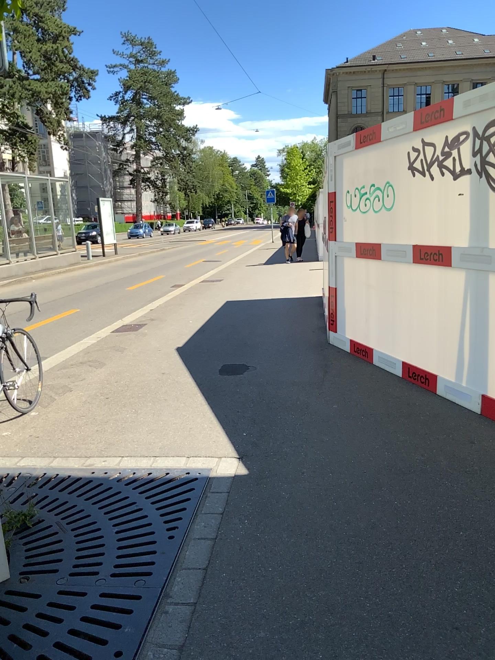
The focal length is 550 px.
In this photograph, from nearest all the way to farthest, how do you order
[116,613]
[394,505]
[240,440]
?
[116,613] < [394,505] < [240,440]

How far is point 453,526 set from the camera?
2.47 m

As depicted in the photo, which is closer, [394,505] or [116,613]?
[116,613]

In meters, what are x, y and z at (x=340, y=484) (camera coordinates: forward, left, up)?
(2.90, -0.48, -0.83)

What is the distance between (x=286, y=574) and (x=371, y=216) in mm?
3526

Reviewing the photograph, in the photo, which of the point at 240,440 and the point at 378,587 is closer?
the point at 378,587

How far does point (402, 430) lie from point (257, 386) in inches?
58.0

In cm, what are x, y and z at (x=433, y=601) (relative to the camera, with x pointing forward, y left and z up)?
(201, -67, -99)

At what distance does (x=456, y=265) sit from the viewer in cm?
386

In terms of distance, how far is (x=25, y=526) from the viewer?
265 centimetres

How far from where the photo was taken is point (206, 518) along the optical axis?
2.69 metres

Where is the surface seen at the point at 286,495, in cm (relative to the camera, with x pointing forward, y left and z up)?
(284, -19, -86)

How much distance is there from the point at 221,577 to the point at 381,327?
3237 mm

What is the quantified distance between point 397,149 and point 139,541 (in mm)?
3516

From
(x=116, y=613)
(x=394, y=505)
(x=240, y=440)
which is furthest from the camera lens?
(x=240, y=440)

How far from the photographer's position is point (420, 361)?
14.7 ft

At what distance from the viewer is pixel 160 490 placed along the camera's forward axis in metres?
3.02

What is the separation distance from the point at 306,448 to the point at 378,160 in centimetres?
265

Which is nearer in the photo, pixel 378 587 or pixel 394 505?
pixel 378 587

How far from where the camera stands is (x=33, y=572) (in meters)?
2.35

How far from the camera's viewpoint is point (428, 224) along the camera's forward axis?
414cm

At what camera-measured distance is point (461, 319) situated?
3.89 m

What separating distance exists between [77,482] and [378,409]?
212 centimetres
